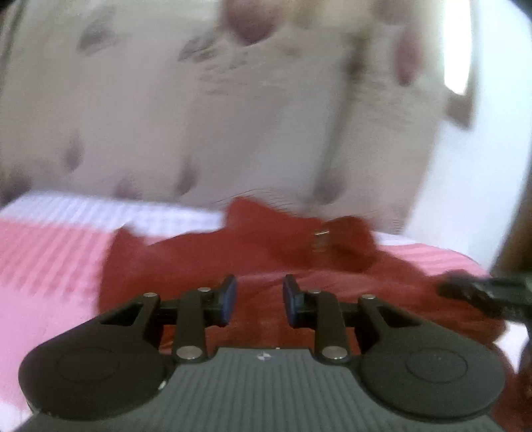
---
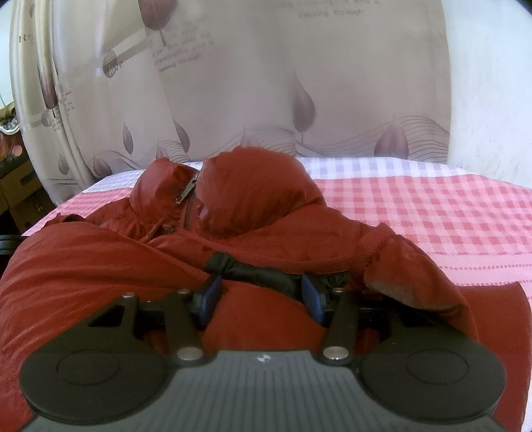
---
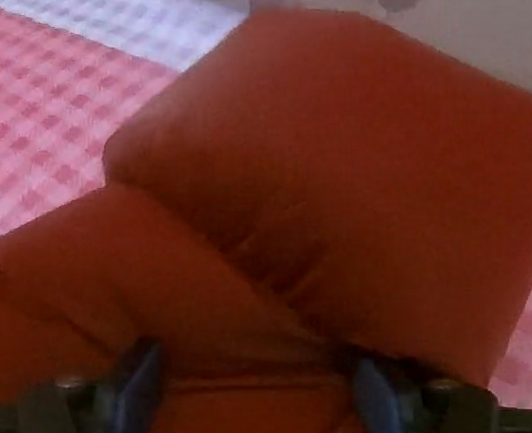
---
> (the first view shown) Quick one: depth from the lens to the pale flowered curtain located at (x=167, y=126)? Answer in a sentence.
It's about 35.5 cm away.
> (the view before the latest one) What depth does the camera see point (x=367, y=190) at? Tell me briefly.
30.4 cm from the camera.
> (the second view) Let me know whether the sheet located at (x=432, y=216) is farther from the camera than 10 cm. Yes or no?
Yes.
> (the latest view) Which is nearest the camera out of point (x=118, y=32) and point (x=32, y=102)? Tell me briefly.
Should be point (x=32, y=102).
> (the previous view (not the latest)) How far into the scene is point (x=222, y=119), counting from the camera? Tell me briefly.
About 41.4 cm from the camera.
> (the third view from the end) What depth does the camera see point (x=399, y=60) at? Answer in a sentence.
The depth is 31.0 cm.
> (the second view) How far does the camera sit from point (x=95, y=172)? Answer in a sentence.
Point (x=95, y=172) sits about 65.8 cm away.
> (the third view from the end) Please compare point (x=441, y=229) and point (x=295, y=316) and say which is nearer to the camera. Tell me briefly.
Closer: point (x=295, y=316)
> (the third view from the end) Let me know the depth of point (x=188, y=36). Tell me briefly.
About 27.3 cm.
